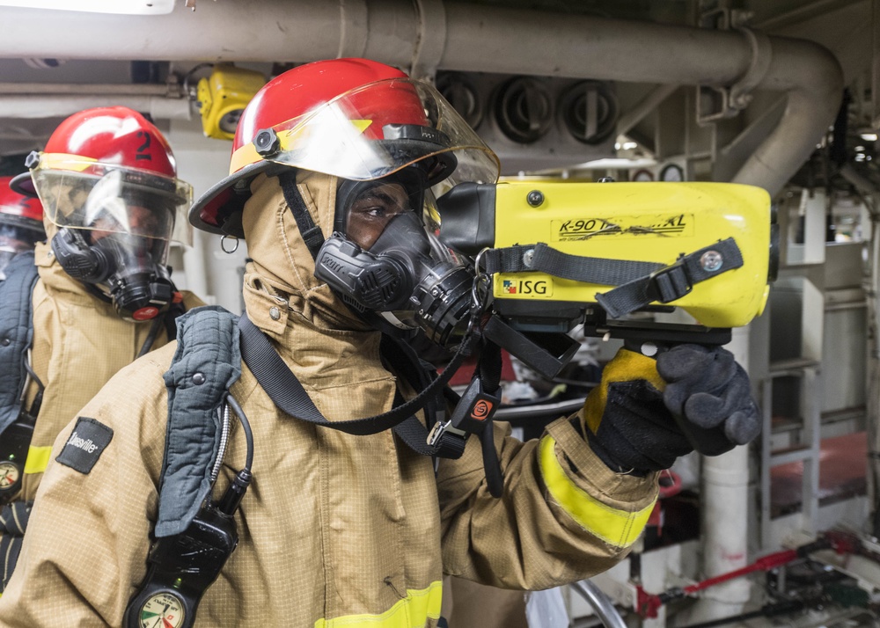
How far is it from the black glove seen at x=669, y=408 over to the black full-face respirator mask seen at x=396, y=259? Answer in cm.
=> approximately 31.6 cm
